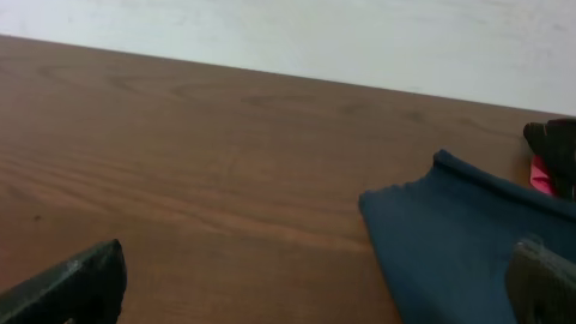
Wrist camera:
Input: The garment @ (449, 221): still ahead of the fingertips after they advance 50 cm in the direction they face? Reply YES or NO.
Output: NO
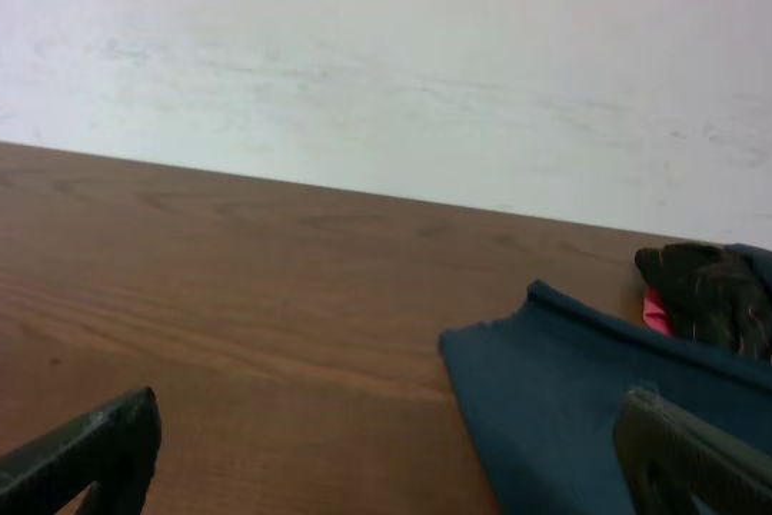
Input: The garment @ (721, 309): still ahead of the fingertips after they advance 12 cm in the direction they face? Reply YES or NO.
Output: YES
